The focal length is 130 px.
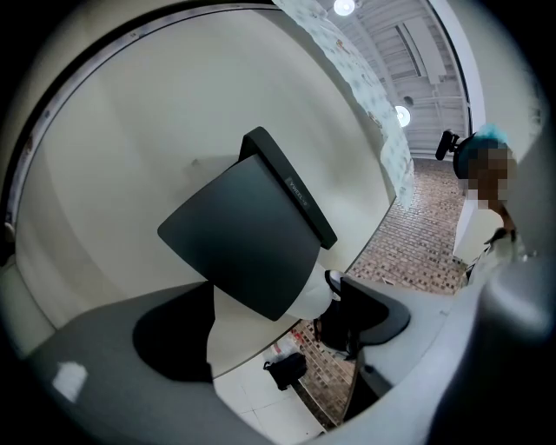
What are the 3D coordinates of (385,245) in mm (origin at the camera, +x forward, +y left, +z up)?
(1702, -1678, -394)

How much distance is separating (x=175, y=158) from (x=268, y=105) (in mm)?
193

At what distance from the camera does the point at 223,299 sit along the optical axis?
0.735ft

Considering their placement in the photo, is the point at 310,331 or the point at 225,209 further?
the point at 310,331

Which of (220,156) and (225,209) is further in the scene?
(220,156)

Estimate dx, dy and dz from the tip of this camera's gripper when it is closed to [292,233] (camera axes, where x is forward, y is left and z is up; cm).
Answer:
(2.1, -0.6, 4.0)

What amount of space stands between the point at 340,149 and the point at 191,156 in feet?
1.04

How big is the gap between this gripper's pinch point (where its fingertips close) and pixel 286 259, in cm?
2.2

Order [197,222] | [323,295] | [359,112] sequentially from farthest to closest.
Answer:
1. [359,112]
2. [323,295]
3. [197,222]

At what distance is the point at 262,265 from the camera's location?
11.4 cm

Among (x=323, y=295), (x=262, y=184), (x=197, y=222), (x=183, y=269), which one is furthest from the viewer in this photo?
(x=183, y=269)

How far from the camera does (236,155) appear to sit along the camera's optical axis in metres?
0.20

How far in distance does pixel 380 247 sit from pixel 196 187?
238.9cm

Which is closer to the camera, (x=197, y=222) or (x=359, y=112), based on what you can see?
(x=197, y=222)

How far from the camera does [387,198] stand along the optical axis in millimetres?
400

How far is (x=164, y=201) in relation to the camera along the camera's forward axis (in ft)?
0.55

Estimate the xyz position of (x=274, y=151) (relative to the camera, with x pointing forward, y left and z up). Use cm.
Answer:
(11.5, 0.3, 6.5)

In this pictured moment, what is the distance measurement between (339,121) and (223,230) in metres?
0.37

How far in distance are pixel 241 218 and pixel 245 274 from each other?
48 mm

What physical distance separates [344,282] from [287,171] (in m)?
0.11

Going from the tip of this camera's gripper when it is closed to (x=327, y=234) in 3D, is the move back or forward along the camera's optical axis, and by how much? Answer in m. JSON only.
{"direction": "forward", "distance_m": 0.043}

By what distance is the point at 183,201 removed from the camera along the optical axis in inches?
7.05

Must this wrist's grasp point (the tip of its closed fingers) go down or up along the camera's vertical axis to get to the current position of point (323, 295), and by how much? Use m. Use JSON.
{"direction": "down", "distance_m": 0.047}

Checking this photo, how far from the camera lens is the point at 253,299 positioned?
10.8cm

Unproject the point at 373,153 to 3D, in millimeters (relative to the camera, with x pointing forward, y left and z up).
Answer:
(338, -303, 215)

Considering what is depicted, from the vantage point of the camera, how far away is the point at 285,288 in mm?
124

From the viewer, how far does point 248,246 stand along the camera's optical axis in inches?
4.29
